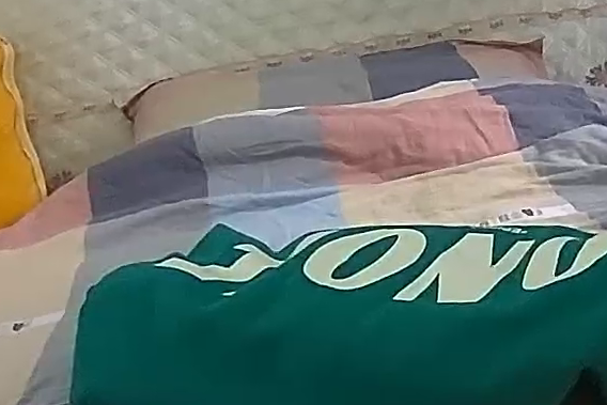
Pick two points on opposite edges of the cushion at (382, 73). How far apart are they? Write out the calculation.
True size: about 71.5 cm
Edges: (130, 112), (541, 49)
Apparent size = sqrt((541 - 130)^2 + (112 - 49)^2) = 416 px
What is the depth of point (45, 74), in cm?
128.5
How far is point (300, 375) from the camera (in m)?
0.48
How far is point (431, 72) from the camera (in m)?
1.24
